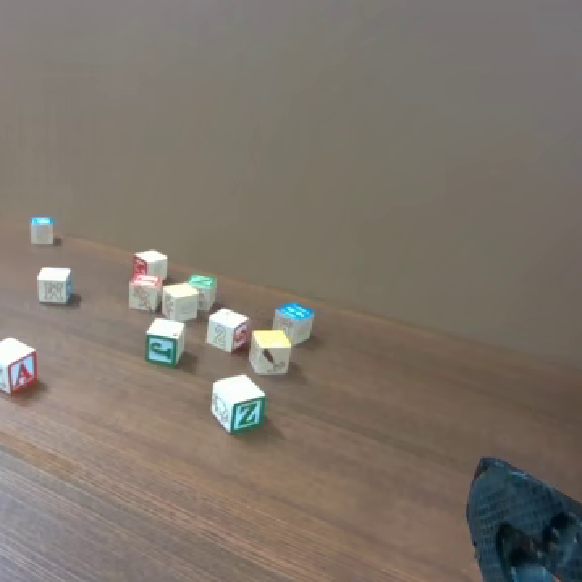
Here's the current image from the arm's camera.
Robot, is the letter-A cube at (7, 358) under 20 cm from your finger tips?
A) No
B) Yes

A

